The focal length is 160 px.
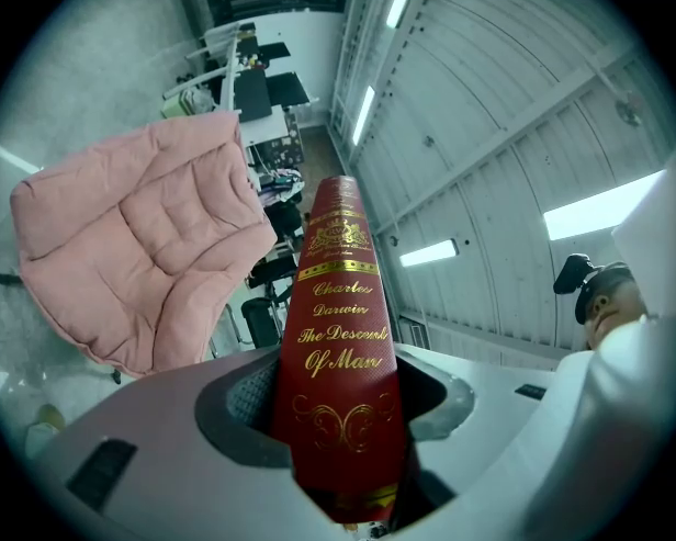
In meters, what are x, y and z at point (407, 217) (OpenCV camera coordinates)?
(1.189, -0.893, 2.629)

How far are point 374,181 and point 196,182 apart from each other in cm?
352.6

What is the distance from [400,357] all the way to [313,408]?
0.178ft

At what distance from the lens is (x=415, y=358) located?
8.3cm

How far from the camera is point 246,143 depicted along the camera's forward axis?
756mm

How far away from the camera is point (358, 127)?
2.353 m

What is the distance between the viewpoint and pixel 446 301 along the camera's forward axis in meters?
2.301

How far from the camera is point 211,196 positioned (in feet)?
1.624

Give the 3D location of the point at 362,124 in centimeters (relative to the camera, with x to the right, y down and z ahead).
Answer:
(42.5, -246.6, 222.7)

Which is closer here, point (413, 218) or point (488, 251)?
point (488, 251)

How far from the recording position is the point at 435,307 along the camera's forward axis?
2621mm

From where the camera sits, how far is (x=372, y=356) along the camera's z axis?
0.264 feet

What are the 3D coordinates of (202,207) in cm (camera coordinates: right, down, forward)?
(-51.9, -23.6, 50.4)

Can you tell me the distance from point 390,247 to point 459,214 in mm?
1863

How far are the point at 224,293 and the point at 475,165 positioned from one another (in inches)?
83.43

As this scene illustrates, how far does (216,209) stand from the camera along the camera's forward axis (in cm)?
53.0

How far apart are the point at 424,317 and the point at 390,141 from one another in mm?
3084

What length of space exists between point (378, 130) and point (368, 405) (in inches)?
142.53

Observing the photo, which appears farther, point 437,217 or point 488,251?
point 437,217

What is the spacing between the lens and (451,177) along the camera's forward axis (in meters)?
1.418

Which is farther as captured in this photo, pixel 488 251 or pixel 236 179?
pixel 488 251

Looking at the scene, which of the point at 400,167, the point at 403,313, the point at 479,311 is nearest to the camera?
the point at 479,311

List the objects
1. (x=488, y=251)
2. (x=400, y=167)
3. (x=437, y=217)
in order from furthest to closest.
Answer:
1. (x=400, y=167)
2. (x=437, y=217)
3. (x=488, y=251)
